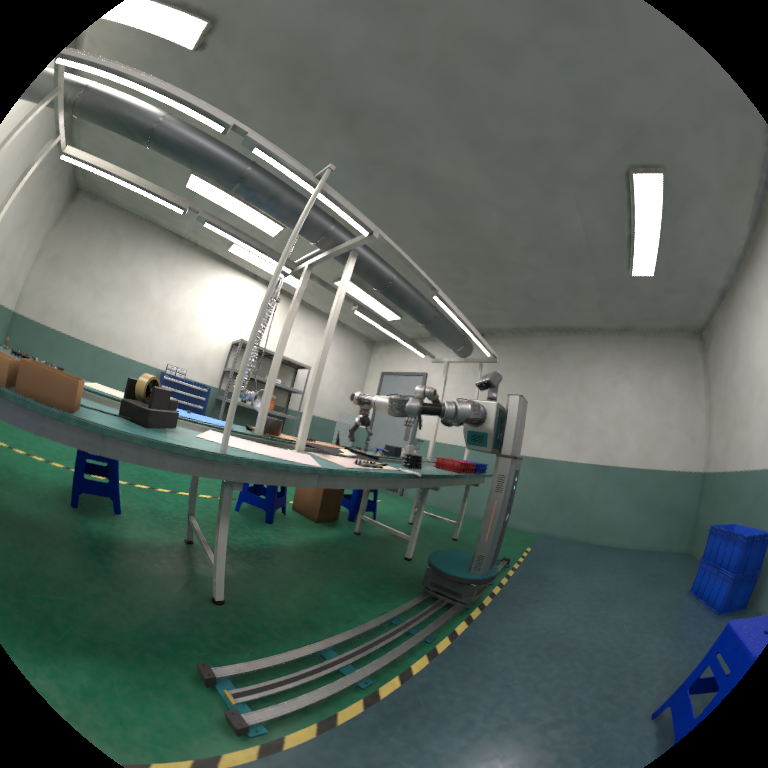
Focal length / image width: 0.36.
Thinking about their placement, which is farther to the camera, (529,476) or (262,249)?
(529,476)

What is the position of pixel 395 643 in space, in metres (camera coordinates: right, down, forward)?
(0.050, 1.122, 0.839)

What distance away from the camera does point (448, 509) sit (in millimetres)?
3774

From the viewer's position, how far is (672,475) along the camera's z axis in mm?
1916

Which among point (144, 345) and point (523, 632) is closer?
point (523, 632)

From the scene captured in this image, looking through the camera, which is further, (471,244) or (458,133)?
(471,244)

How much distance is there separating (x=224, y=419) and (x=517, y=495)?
4.17 m

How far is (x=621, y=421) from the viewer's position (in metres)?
2.58

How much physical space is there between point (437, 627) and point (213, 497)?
2.06 meters

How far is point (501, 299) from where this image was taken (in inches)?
123.71

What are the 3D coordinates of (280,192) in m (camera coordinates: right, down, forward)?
(-0.545, -1.008, 1.160)

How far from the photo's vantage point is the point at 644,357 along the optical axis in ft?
8.23

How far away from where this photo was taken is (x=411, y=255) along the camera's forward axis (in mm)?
2762

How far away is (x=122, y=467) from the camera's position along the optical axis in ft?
5.40

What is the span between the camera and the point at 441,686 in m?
0.57

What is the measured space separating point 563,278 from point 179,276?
467.1cm

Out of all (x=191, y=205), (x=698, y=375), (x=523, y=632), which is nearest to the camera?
(x=523, y=632)

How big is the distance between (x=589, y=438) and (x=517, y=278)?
7.097ft

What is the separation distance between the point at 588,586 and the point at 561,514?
1585 millimetres

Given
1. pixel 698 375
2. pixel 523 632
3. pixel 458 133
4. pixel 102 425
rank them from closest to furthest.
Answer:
pixel 102 425
pixel 523 632
pixel 458 133
pixel 698 375

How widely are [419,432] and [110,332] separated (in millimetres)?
4779

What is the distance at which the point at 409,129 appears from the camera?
129.8cm

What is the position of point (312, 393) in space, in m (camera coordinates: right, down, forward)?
(-0.336, 0.045, 1.286)
